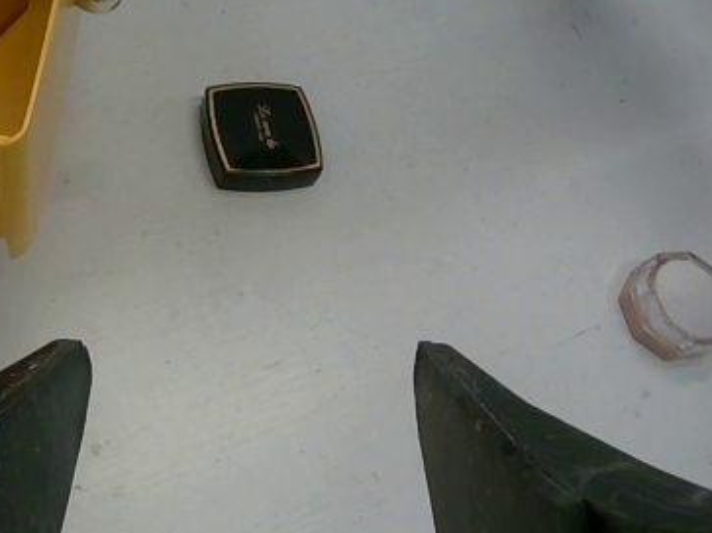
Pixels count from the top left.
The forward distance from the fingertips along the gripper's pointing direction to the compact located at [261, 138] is 266 mm.
